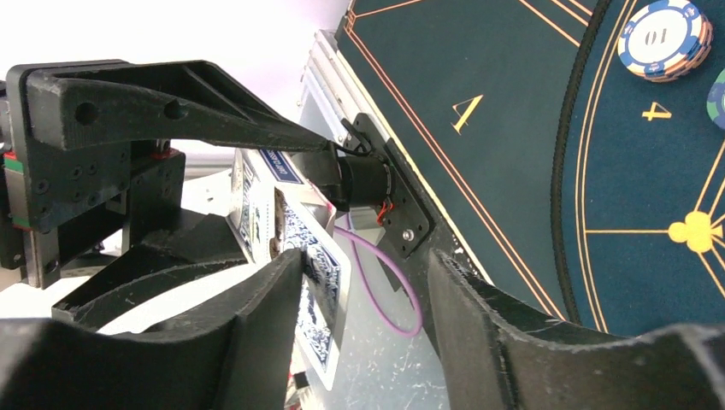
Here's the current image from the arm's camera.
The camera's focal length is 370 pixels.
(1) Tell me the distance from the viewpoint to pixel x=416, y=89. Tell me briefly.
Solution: About 0.419m from the camera.
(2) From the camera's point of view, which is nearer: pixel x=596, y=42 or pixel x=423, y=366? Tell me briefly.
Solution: Closer: pixel x=596, y=42
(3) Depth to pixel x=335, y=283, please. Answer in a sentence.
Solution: The camera is 0.130m from pixel x=335, y=283.
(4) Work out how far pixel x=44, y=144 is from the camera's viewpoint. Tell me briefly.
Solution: Estimated at 0.126m.
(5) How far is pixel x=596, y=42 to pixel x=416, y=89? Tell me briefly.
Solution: Roughly 0.194m in a straight line.
